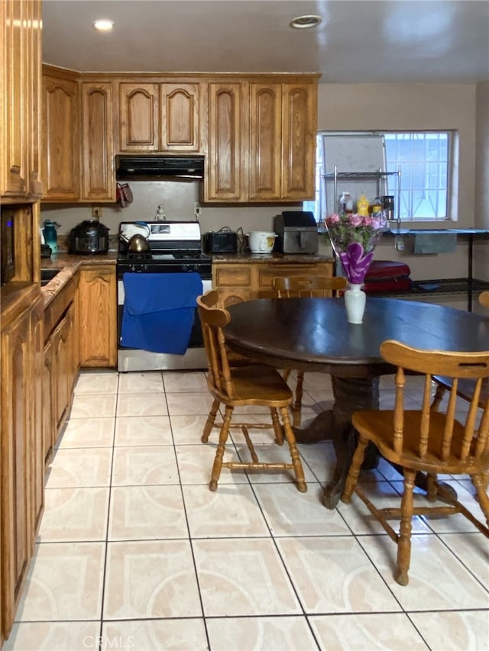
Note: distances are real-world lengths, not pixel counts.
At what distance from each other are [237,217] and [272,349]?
308cm

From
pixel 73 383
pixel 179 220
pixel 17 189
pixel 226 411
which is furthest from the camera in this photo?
pixel 179 220

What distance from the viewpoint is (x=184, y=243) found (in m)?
5.05

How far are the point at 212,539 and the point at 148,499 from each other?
43 cm

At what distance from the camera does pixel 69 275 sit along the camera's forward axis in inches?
144

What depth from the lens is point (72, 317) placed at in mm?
3900

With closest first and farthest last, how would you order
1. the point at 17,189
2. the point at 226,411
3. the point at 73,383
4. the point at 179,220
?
the point at 17,189, the point at 226,411, the point at 73,383, the point at 179,220

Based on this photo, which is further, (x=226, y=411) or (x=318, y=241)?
(x=318, y=241)

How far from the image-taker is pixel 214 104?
4.80m

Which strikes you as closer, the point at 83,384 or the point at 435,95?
the point at 83,384

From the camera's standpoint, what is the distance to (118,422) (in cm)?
368

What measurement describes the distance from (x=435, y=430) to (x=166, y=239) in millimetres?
3165

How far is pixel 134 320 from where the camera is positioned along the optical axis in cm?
458

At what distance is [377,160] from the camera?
17.7 feet

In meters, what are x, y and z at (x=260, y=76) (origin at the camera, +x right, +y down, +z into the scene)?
(0.12, -1.85, 4.78)

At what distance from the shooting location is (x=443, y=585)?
212 cm

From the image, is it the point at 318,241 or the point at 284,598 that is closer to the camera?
the point at 284,598

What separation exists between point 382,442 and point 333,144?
3660 mm

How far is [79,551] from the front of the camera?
2.30 metres

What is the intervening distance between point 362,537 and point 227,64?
11.1ft

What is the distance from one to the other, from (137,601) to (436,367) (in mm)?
1187

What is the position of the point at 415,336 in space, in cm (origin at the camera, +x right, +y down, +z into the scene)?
(68, 4, 258)

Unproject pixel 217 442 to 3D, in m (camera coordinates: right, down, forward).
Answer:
(-0.14, 0.61, 3.38)
